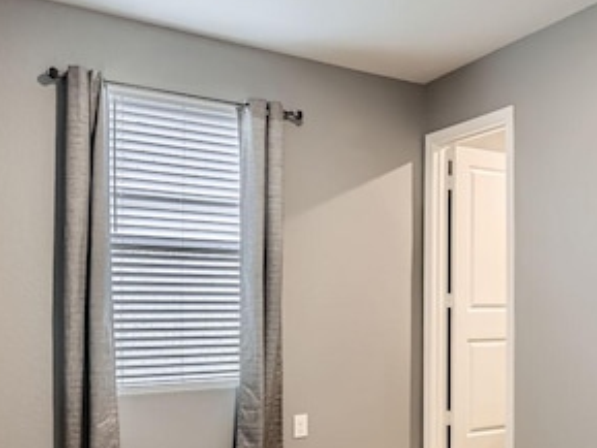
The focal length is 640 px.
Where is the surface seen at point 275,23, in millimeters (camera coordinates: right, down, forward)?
(-95, -939, 3145)

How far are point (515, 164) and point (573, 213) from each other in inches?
17.9

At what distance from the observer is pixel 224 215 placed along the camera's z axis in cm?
331

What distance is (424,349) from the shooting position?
3.79 metres

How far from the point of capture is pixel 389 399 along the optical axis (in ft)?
12.0

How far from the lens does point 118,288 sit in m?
3.04

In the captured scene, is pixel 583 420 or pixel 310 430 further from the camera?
pixel 310 430

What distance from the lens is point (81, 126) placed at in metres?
2.90

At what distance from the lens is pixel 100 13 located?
10.2 feet

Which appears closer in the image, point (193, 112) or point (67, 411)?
point (67, 411)

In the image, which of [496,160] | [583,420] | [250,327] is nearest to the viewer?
[583,420]

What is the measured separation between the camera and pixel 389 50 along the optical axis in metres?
3.43

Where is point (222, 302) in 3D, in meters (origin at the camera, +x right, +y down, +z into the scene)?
(-0.38, 0.41, 3.28)

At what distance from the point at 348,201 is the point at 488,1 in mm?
1295

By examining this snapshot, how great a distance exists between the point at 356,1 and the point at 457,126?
1102mm

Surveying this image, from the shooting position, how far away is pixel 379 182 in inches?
147

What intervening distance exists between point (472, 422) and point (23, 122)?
295 centimetres

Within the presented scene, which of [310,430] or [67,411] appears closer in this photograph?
[67,411]

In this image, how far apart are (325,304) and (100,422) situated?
4.29 feet

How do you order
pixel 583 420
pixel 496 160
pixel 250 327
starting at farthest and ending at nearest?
1. pixel 496 160
2. pixel 250 327
3. pixel 583 420

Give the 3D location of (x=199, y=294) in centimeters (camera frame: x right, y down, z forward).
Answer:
(-48, 36, 323)

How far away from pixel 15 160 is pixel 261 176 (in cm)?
110

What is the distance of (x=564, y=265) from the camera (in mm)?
2885
